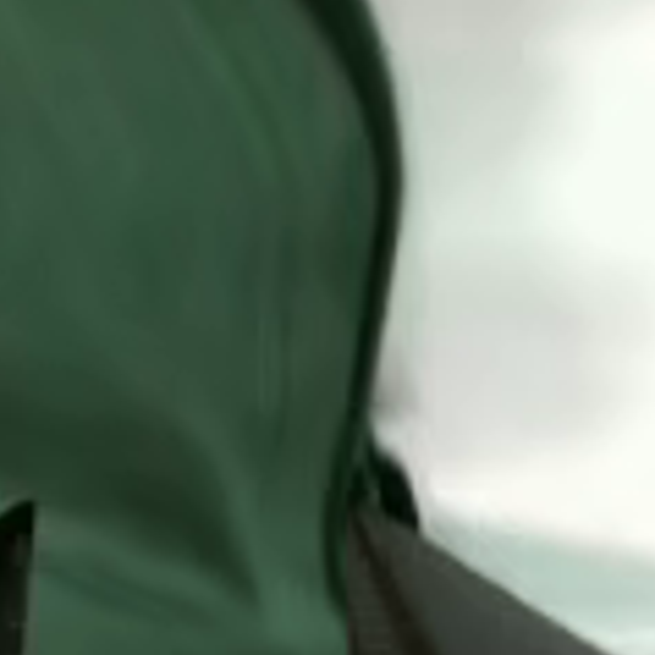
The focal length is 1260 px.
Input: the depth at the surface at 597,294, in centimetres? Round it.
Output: 19 centimetres
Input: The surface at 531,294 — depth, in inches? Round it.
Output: 8 inches
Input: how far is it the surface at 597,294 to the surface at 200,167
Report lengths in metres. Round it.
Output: 0.06 metres
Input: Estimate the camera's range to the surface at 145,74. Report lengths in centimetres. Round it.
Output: 19 centimetres
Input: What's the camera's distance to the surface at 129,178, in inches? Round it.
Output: 8 inches
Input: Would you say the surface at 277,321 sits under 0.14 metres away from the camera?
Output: no
